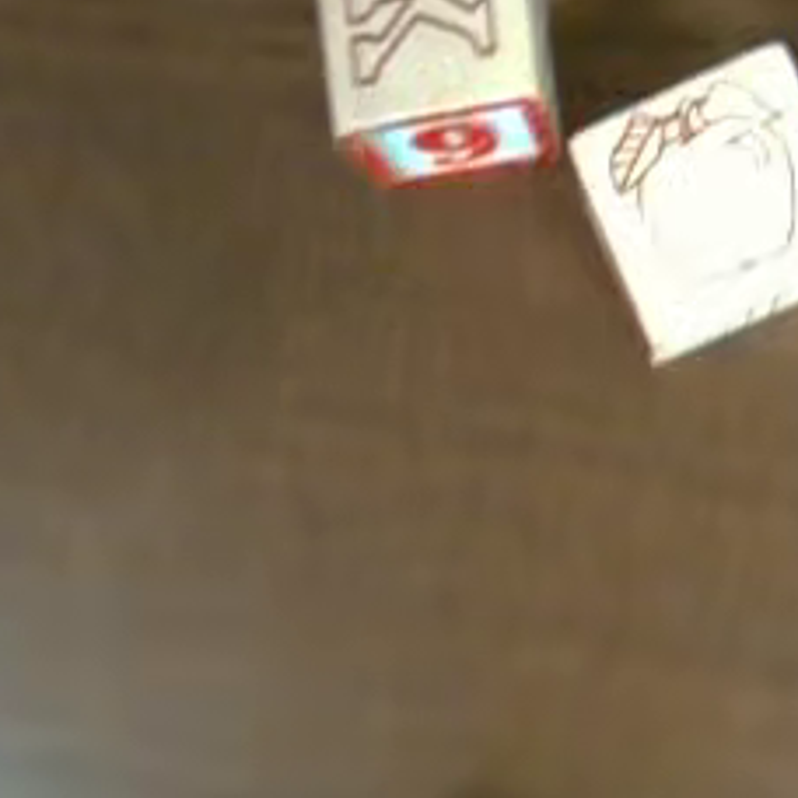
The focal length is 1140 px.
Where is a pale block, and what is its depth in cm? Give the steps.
Position in the image: (708, 173)
Edges: (672, 89), (769, 314)
Apparent size = sqrt((769 - 672)^2 + (314 - 89)^2) = 245 px
True size: about 3.3 cm
Depth = focal length * true size / apparent size = 1140 * 3.3 / 245 = 15.4 cm
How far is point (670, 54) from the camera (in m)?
0.179
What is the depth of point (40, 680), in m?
0.201
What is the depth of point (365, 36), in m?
0.158
